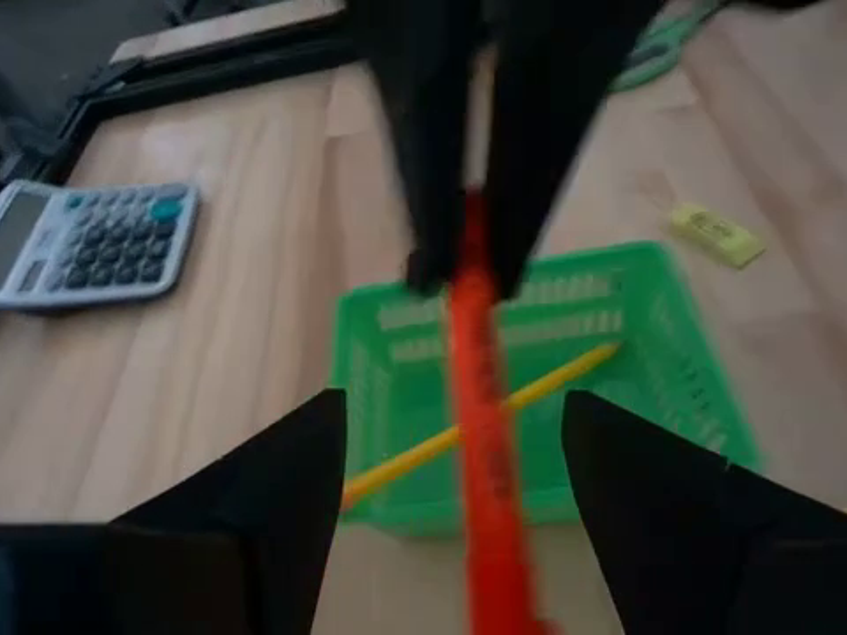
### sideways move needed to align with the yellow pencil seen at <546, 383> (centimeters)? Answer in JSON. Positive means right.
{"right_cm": 5.1}

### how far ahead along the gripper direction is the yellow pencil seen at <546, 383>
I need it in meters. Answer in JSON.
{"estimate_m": 0.141}

